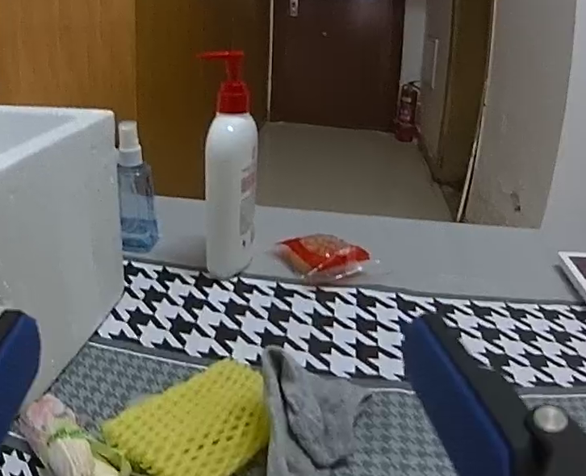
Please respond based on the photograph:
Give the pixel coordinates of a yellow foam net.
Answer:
(196, 430)

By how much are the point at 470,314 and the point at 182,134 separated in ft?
5.464

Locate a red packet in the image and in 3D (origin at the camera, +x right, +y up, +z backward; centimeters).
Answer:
(325, 256), at (3.0, -1.7, -44.9)

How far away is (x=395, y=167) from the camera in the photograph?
3.110 meters

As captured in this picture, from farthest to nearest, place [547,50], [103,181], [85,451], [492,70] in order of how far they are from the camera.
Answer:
[492,70] > [547,50] > [103,181] > [85,451]

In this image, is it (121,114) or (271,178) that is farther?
(271,178)

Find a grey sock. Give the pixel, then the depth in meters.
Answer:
[309,438], 0.252 meters

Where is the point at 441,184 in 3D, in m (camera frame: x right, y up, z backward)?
(0.898, 0.302, -2.869)

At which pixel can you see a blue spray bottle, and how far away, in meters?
(136, 200), 0.459 meters

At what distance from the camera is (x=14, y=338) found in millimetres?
93

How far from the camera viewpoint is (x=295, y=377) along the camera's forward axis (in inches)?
10.69

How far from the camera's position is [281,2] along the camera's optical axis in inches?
137.91

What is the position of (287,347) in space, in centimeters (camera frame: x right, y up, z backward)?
(-0.3, -8.2, -36.7)

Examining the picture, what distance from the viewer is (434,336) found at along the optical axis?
10.4 cm

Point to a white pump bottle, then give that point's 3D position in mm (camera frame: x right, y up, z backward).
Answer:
(232,188), at (-50, 41, -411)

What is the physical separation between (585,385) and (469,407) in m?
0.324

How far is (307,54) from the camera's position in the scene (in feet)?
12.008

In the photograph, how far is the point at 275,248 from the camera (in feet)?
1.657

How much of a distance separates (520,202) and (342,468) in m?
1.459

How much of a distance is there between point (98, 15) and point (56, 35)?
0.168 metres

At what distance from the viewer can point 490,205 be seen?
1847mm
